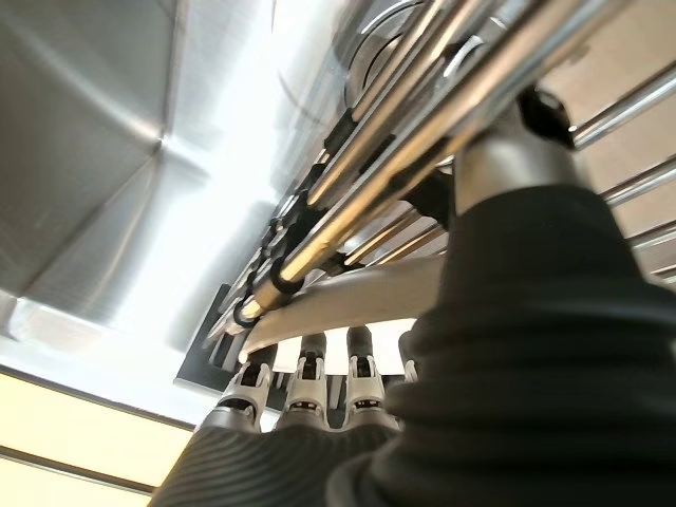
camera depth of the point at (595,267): 4.7 centimeters
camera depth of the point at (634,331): 4.2 centimeters
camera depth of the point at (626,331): 4.2 centimeters
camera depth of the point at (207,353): 26.3 centimeters
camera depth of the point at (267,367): 11.4 centimeters
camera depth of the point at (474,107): 5.5 centimeters
